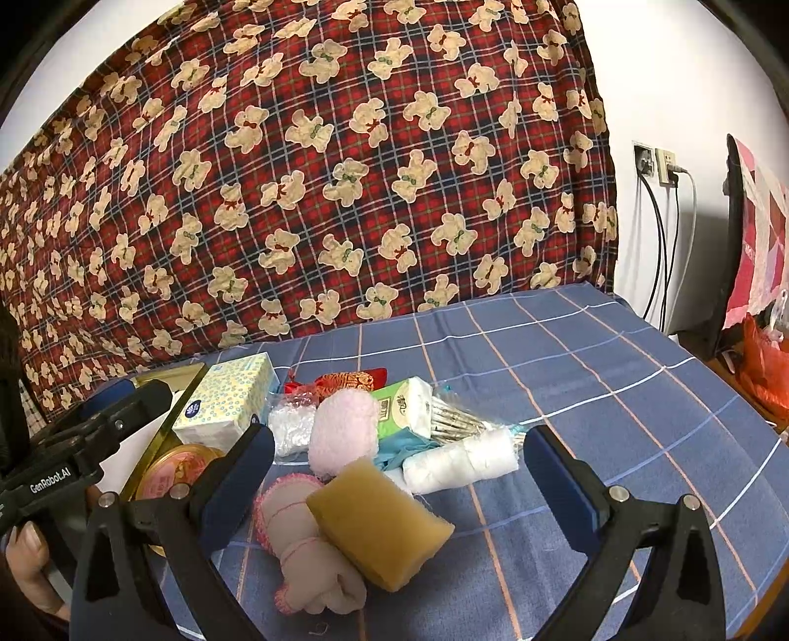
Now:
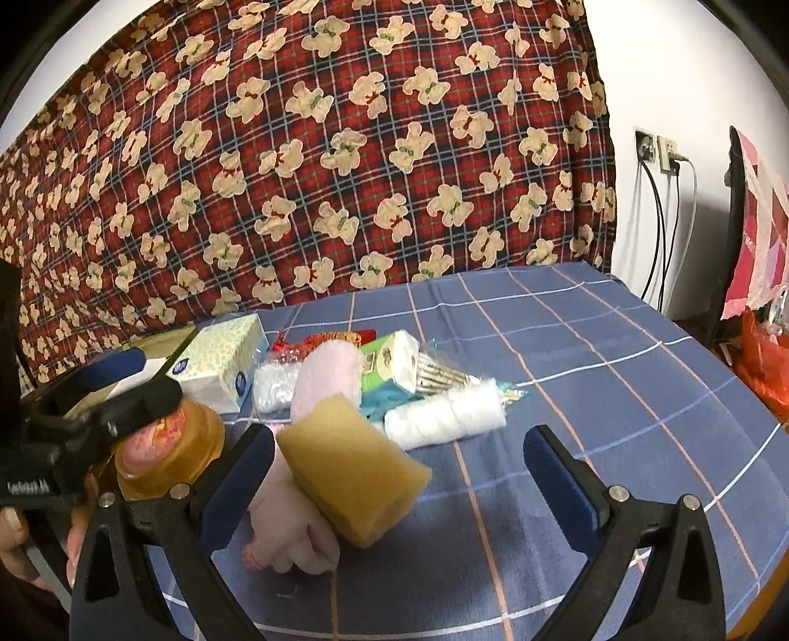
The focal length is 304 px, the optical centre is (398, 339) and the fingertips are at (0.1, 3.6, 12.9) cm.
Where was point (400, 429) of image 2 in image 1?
[418, 477]
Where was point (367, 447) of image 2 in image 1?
[396, 509]
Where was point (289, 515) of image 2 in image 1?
[320, 565]
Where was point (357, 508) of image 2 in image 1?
[384, 559]
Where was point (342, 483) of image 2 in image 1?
[369, 537]
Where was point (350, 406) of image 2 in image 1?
[372, 465]
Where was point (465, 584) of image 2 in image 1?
[483, 616]
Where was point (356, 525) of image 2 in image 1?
[384, 575]
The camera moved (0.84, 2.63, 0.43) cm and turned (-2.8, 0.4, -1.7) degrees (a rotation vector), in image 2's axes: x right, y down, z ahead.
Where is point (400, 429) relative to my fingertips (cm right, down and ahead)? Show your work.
Match in image 1: (418, 477)
Lens distortion: too large to triangulate
Depth ≈ 19.6 cm
Right of the camera ≈ 0.1 cm
Down from the camera ≈ 6.0 cm
Offset = (right, down, depth) - fingertips = (0.1, 6.0, 19.6) - (0.1, 3.6, 12.9) = (0.0, 2.4, 6.7) cm
Would closing now pinch that exact spot? no
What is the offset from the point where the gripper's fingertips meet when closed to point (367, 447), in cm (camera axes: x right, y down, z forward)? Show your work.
Match in image 1: (396, 509)
Lens distortion: too large to triangulate
Depth ≈ 12.6 cm
Right of the camera ≈ -1.3 cm
Down from the camera ≈ 4.7 cm
Offset = (right, down, depth) - fingertips = (-1.3, 4.7, 12.6) - (0.1, 3.6, 12.9) = (-1.4, 1.1, -0.3) cm
Would closing now pinch that exact spot? yes
